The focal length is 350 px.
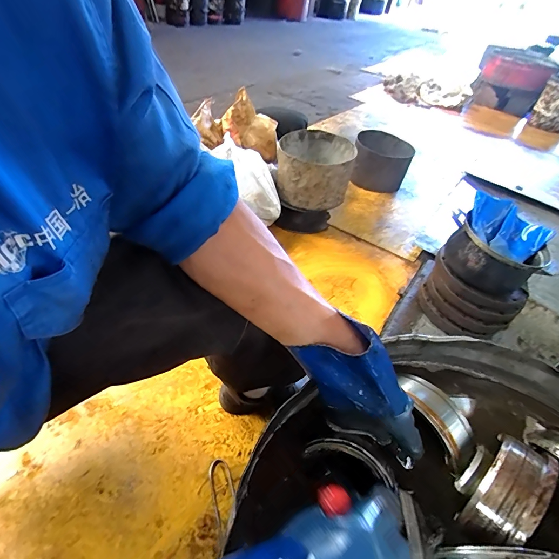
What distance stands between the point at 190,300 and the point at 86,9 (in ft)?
0.89

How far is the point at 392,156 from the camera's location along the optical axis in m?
1.66

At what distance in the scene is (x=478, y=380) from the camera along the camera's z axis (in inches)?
21.59

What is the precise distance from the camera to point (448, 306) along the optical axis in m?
1.04

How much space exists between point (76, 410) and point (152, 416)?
173mm

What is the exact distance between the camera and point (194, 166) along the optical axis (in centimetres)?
32.5

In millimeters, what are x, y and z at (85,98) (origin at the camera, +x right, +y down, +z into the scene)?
(-130, -121, 234)

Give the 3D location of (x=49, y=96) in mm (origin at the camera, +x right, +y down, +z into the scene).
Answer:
(-145, -115, 219)

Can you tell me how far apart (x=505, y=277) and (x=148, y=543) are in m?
1.02

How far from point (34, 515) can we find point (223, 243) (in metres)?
0.68

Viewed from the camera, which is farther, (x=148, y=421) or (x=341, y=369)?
(x=148, y=421)

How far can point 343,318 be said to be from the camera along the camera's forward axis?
1.267ft

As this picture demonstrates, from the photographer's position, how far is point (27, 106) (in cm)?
21.0

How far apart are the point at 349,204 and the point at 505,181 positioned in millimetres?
1185

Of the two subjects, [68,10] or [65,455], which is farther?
[65,455]

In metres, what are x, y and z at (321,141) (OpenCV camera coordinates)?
(0.163, -0.552, 1.433)

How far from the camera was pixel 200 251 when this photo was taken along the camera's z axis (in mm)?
349

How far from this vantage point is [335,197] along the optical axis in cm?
133.5

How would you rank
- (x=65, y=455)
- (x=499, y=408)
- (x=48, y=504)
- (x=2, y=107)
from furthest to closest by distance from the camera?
1. (x=65, y=455)
2. (x=48, y=504)
3. (x=499, y=408)
4. (x=2, y=107)

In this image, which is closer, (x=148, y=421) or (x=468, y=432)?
(x=468, y=432)

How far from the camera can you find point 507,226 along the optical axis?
3.352 feet

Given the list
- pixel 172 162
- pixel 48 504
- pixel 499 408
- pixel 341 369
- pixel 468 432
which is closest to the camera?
pixel 172 162

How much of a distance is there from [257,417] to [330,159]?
105.5 cm
